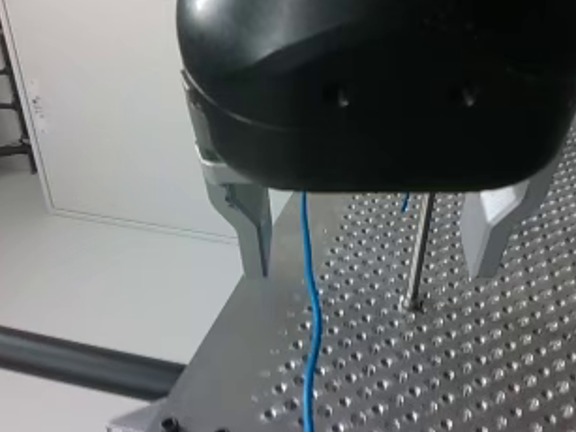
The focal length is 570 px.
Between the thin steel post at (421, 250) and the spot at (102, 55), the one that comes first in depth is the thin steel post at (421, 250).
